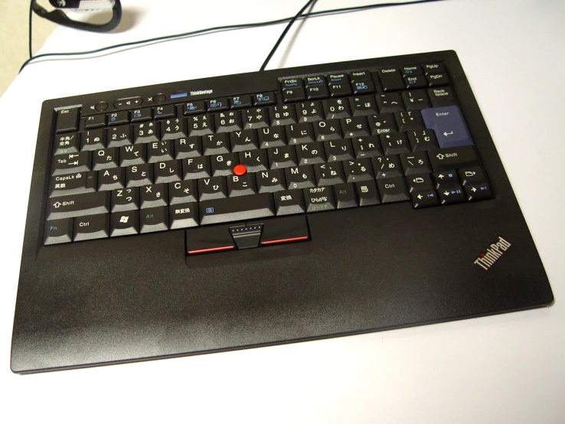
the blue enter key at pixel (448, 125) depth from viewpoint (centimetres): 40.4
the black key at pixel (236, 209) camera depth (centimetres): 38.1
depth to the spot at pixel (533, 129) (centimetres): 42.5
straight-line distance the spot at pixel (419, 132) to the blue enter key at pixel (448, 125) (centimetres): 2.0
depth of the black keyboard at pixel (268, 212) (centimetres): 38.0
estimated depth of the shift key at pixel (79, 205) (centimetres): 38.6
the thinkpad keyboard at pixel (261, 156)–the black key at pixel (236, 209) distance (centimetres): 4.2
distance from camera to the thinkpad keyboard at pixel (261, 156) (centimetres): 39.7
